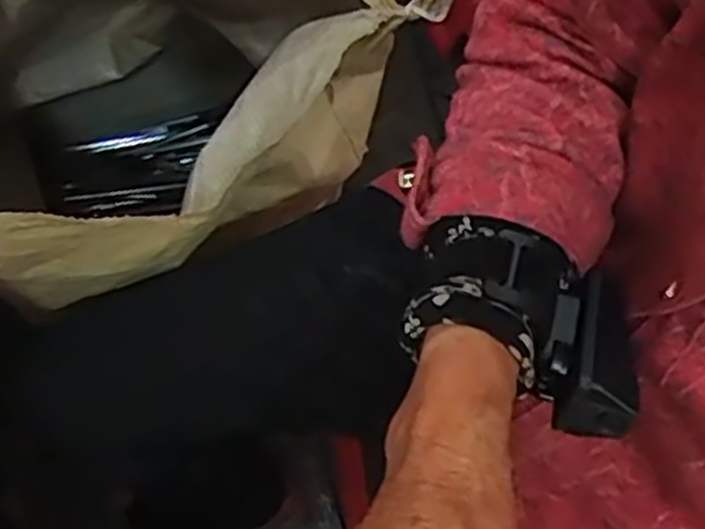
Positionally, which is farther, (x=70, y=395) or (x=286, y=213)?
(x=70, y=395)

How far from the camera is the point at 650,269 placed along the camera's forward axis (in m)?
0.368

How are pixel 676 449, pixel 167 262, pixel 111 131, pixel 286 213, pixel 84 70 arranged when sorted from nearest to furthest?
1. pixel 676 449
2. pixel 167 262
3. pixel 286 213
4. pixel 84 70
5. pixel 111 131

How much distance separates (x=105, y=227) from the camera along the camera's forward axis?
0.502 metres

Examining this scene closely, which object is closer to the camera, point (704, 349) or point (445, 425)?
point (445, 425)

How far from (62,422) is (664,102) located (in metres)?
0.838

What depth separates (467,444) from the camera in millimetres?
270

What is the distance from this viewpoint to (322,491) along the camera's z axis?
40.05 inches

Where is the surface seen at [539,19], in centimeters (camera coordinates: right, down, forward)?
(7.8, -10.2, 34.1)

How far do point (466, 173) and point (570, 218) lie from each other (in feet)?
0.148

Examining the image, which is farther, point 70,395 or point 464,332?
point 70,395

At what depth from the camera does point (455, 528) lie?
0.254 metres

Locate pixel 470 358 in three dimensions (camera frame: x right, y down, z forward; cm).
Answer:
(4.2, 3.3, 28.7)

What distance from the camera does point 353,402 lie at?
1.618 feet

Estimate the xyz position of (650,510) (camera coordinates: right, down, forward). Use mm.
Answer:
(148, 122, 407)

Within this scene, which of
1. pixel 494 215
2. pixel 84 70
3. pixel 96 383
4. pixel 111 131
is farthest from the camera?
pixel 111 131

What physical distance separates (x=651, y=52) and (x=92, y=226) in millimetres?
337

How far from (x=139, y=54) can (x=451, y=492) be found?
2.397ft

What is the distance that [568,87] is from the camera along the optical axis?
338 millimetres

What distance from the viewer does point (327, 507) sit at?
1.009 metres

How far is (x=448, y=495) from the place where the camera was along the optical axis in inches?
10.36

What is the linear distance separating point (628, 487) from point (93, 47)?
70.0 centimetres

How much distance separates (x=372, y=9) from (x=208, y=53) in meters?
0.438
